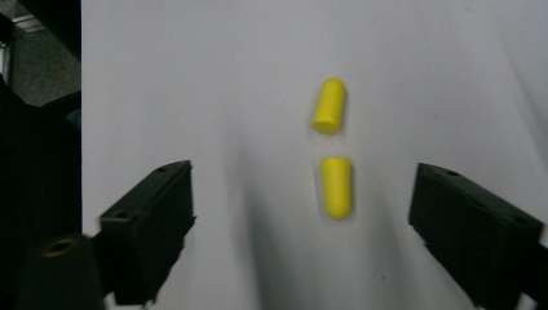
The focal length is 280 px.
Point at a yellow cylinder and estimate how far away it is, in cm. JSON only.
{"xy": [326, 120], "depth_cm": 11.8}
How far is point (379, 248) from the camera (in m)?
0.12
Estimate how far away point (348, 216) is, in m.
0.12
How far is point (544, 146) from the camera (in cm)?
11.6
